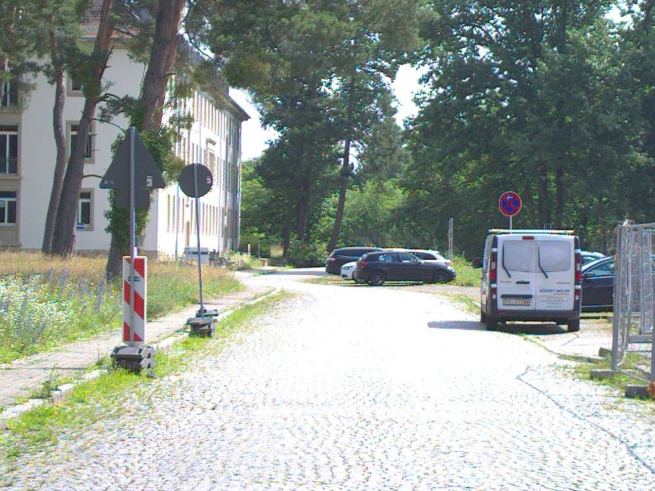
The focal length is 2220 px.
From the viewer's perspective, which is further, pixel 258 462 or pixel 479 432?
pixel 479 432

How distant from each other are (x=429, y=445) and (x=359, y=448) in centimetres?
56

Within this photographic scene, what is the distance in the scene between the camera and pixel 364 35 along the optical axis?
55819mm

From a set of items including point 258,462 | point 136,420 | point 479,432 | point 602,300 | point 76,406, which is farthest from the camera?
point 602,300

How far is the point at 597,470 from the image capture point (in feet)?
50.4

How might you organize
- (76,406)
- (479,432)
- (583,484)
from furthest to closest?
1. (76,406)
2. (479,432)
3. (583,484)

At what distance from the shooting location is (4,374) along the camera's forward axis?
82.0 ft

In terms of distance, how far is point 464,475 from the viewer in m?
14.8

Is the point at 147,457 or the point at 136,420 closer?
the point at 147,457

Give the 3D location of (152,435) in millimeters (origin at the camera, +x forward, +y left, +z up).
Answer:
(17829, 1413, -1519)

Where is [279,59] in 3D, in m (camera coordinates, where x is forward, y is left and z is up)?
(54.84, 1.20, 4.56)

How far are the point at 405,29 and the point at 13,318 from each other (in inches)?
1214

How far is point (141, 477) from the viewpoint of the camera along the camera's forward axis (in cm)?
1453

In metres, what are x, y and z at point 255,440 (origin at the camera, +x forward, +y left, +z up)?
(17.35, 0.56, -1.52)

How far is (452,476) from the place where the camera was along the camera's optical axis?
14.7m

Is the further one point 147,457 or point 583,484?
point 147,457

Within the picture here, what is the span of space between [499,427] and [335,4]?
38.5 m

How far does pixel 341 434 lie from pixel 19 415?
120 inches

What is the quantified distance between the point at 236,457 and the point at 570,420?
5.31 m

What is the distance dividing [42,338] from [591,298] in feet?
56.5

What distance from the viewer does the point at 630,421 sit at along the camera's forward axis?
20.4m

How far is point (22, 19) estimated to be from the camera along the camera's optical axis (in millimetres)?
49708

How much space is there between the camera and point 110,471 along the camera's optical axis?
589 inches
